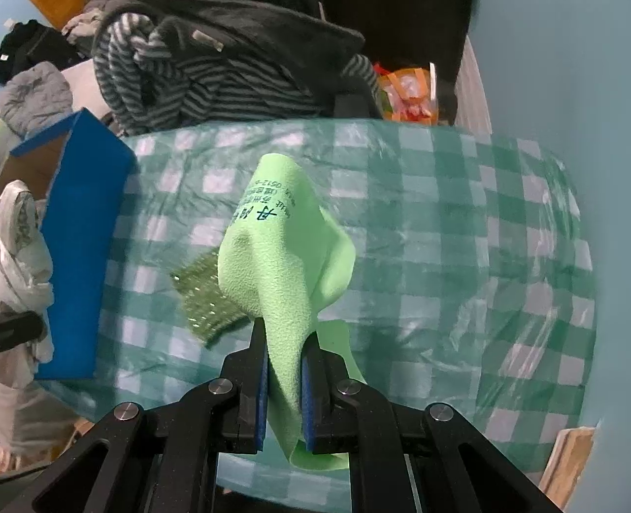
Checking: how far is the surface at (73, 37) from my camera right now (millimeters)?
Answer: 1125 mm.
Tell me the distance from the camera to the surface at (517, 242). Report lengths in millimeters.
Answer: 249 mm.
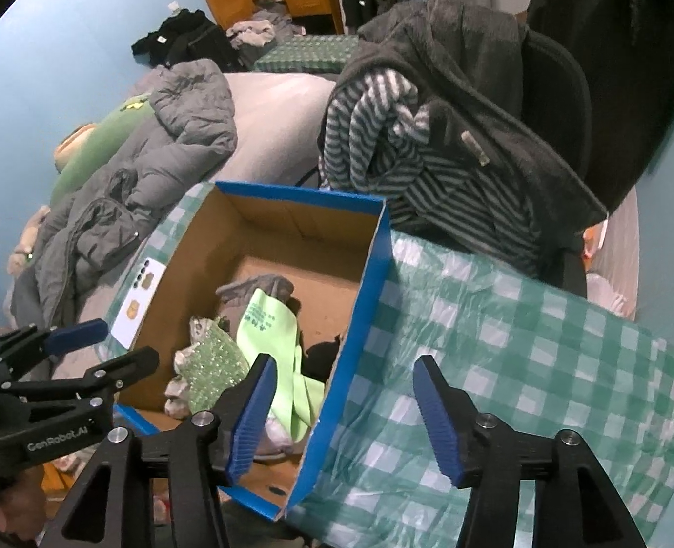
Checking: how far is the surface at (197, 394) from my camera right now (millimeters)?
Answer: 282 mm.
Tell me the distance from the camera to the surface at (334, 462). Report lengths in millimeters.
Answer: 288 mm.
